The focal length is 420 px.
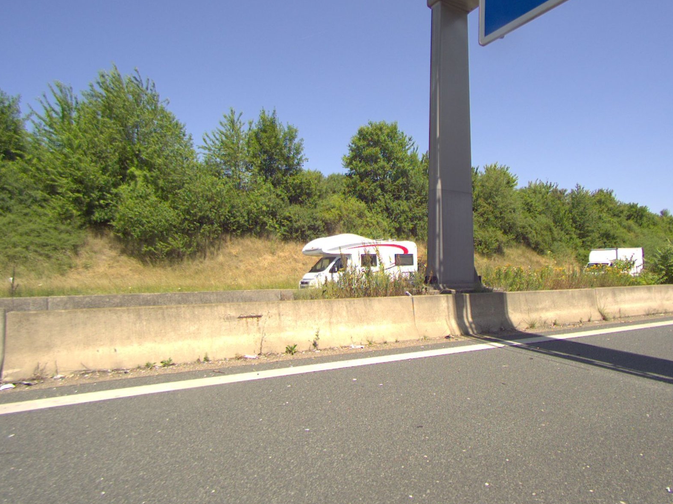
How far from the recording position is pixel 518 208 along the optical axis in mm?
54075

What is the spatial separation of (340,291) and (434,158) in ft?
11.4

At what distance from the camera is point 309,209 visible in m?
37.5

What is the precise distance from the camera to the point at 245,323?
6253 mm

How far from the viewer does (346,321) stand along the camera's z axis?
711 cm

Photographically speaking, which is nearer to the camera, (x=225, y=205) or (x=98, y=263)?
(x=98, y=263)

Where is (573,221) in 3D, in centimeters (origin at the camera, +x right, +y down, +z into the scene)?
(3196, -398, 5633)

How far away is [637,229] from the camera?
6552 centimetres

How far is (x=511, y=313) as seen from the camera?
9.09 m

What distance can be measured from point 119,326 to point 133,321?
169 millimetres

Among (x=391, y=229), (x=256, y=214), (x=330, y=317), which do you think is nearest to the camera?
(x=330, y=317)

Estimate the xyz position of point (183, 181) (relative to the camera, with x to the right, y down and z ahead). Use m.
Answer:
(-12.49, -5.54, 34.54)

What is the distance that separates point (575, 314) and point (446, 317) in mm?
4177

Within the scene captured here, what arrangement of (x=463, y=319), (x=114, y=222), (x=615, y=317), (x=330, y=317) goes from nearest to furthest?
(x=330, y=317)
(x=463, y=319)
(x=615, y=317)
(x=114, y=222)

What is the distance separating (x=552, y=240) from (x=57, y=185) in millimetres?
51804

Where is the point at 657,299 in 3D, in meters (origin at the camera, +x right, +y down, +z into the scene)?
(9.48, 1.36, 12.29)

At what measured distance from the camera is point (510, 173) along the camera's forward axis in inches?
2215

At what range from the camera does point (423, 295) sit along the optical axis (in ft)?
26.1

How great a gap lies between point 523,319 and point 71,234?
2638 centimetres

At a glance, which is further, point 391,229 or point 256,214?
point 391,229

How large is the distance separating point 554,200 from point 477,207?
55.8 ft

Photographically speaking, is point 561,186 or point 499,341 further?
point 561,186

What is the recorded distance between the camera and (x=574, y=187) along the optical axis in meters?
56.7
